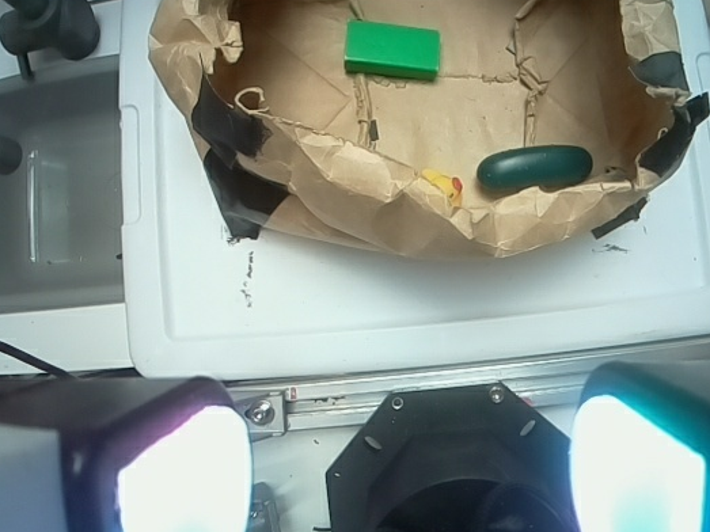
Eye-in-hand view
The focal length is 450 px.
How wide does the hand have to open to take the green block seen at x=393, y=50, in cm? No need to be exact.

Probably around 4 centimeters.

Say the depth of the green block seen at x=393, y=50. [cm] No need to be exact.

Its depth is about 30 centimeters.

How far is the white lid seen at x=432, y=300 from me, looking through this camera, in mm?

Somewhere near 303 millimeters.

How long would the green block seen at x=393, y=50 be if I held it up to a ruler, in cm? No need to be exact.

Looks like 6 centimeters.

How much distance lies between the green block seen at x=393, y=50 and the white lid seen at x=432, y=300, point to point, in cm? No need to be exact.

That's roughly 17 centimeters.

